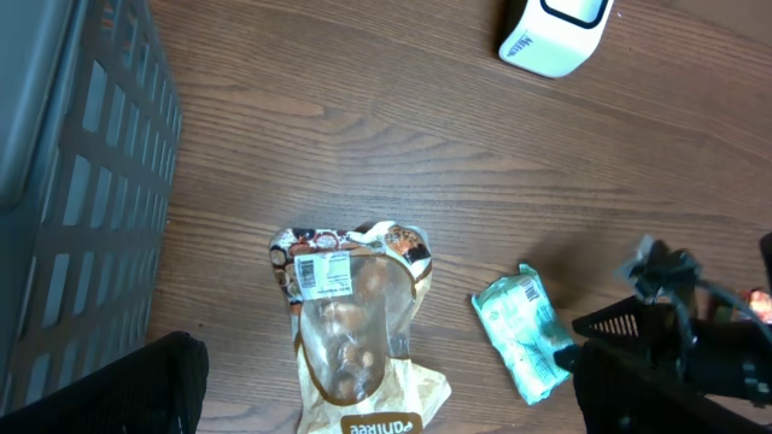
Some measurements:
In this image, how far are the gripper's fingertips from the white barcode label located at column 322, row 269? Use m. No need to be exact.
0.25 m
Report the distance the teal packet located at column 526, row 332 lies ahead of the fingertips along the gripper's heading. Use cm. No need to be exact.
23 cm
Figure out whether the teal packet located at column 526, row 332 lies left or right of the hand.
Right
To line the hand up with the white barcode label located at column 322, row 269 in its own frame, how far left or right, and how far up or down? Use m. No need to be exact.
Left 0.06 m and down 0.12 m
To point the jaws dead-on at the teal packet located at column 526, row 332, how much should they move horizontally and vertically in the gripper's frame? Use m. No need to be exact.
Right 0.14 m and down 0.20 m
